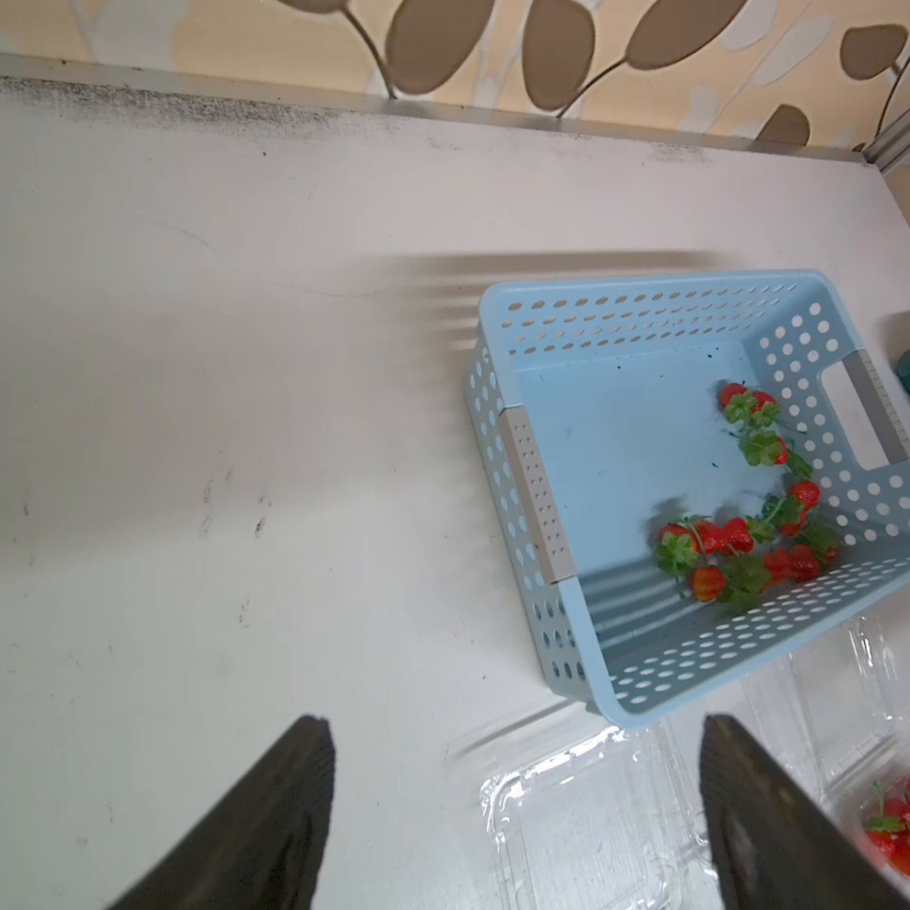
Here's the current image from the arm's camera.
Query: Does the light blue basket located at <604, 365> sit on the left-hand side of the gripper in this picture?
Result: nope
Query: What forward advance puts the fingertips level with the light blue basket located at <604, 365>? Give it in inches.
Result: 12.1
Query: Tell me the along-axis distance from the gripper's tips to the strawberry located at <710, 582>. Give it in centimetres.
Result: 20.2
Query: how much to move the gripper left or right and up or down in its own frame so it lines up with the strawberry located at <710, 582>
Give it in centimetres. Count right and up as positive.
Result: (12.7, -13.8)
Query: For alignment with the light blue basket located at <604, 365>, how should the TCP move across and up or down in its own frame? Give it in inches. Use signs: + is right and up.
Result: (2.5, -1.2)
